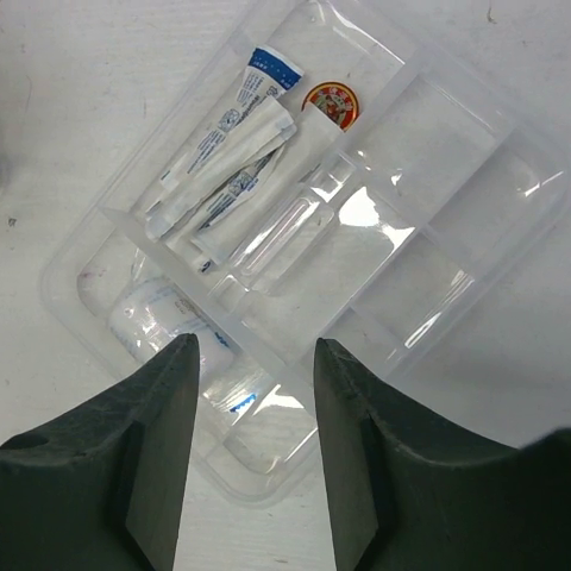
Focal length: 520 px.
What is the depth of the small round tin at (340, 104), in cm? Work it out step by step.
Actual size ≈ 2.4 cm
Endpoints: (313, 88), (359, 116)
Apparent size = sqrt((359 - 313)^2 + (116 - 88)^2) = 54 px
Distance from the camera = focal length * actual size / apparent size = 520 * 2.4 / 54 = 23.1 cm
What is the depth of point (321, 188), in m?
0.24
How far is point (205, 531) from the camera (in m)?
0.26
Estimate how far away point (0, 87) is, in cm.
28.0
